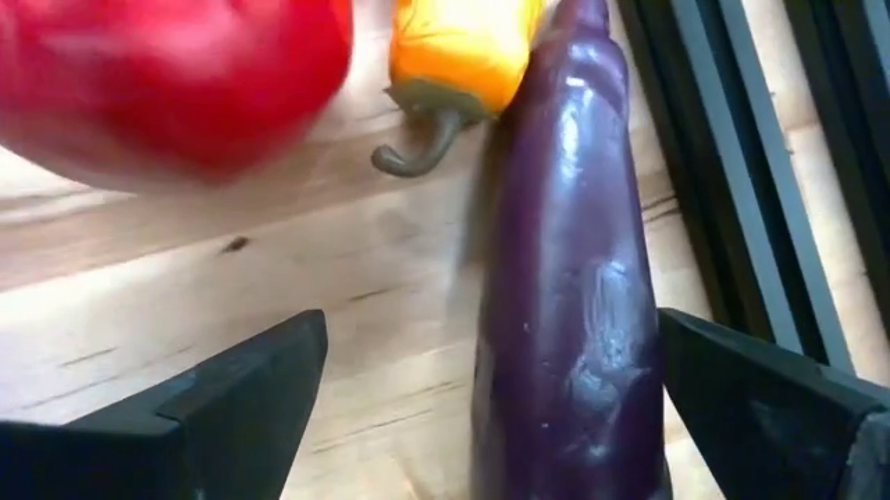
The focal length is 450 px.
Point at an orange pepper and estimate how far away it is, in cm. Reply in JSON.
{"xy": [459, 50], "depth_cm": 9.5}
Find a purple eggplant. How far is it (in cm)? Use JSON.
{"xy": [570, 278], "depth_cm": 9.0}
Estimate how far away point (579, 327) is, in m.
0.09
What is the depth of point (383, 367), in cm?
11.8
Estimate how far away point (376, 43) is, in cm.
12.2
